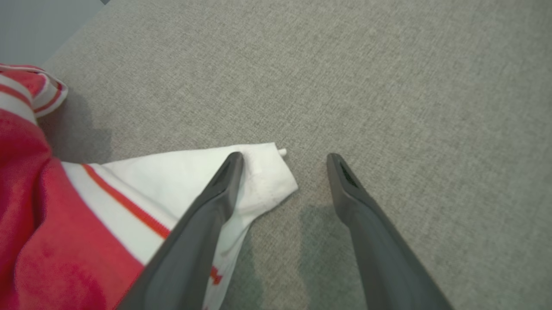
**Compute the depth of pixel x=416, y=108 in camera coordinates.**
Around 107 millimetres

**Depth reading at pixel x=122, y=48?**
Around 161 millimetres

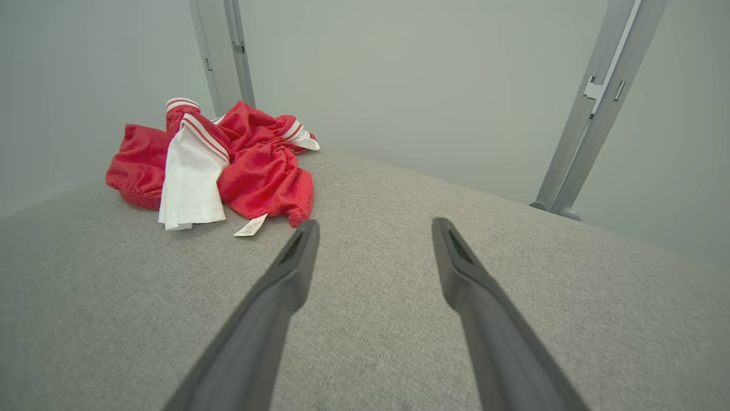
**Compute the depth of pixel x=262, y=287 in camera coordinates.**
Around 77 millimetres

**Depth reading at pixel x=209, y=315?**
Around 217 millimetres

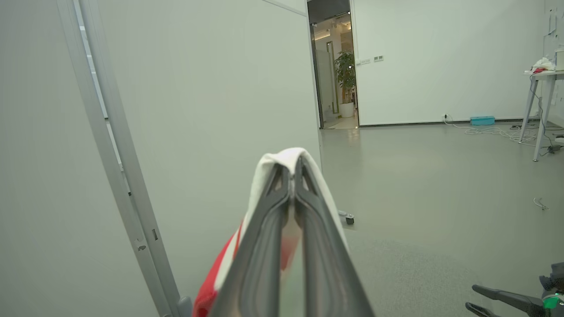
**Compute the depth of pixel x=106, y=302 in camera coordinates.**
Around 512 millimetres

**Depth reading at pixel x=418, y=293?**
Around 452 millimetres

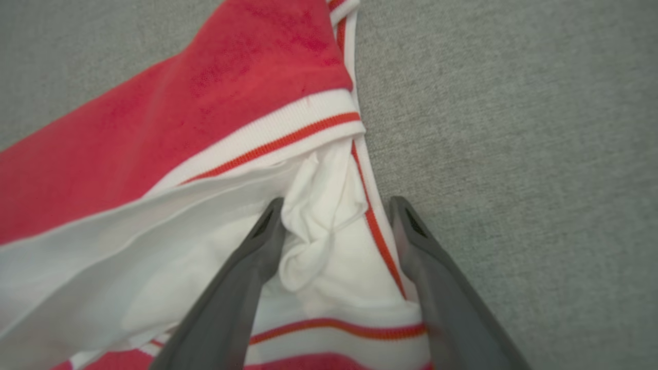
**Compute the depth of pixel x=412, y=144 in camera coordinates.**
Around 97 millimetres

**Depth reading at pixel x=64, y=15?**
Around 146 millimetres

